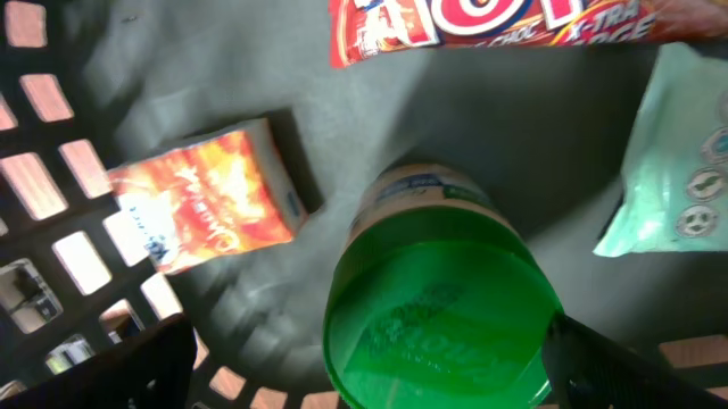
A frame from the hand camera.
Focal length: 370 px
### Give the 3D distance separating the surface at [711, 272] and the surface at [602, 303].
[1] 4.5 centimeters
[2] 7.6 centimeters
1

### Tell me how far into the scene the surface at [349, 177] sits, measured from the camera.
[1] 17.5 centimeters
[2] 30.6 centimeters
1

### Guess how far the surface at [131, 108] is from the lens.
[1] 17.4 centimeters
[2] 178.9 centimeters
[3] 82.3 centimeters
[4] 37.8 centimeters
1

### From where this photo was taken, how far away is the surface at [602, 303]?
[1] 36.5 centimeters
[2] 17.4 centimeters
2

